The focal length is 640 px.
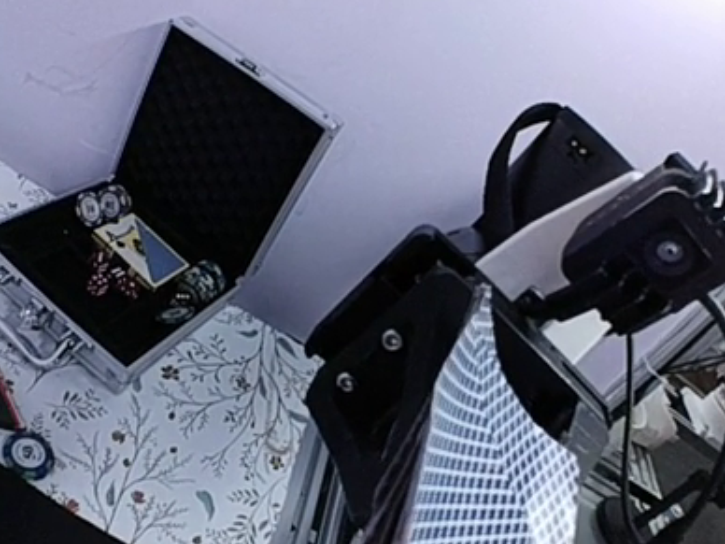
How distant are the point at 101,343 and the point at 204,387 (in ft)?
0.38

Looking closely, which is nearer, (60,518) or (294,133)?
(60,518)

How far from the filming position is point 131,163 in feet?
2.21

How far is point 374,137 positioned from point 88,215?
1.028 ft

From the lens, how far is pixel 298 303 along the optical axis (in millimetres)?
760

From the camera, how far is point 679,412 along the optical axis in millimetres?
1209

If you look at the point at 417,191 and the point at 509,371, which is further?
the point at 417,191

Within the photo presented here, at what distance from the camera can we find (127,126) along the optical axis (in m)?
0.65

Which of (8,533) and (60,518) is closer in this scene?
(8,533)

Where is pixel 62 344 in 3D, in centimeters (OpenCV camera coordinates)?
(-25.9, 5.9, 50.6)

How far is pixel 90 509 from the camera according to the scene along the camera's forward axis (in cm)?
41.8

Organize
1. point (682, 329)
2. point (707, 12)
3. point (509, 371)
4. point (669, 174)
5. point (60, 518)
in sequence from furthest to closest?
point (682, 329) → point (707, 12) → point (60, 518) → point (509, 371) → point (669, 174)

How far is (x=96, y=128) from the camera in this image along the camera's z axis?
27.14 inches

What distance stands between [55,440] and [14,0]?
1.676 feet

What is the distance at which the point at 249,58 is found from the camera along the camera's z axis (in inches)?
24.85

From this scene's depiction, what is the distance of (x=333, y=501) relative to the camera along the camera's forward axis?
0.56m

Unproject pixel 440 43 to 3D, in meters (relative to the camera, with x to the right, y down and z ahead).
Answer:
(0.076, -0.225, 0.600)

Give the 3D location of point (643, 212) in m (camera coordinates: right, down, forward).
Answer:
(0.075, -0.017, 0.160)

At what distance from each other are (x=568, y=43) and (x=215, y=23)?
0.35 meters

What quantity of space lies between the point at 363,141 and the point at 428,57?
112 mm

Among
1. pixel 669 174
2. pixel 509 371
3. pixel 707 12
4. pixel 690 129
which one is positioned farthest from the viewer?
pixel 690 129

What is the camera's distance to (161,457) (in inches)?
19.34

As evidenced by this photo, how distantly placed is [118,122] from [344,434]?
0.61 meters
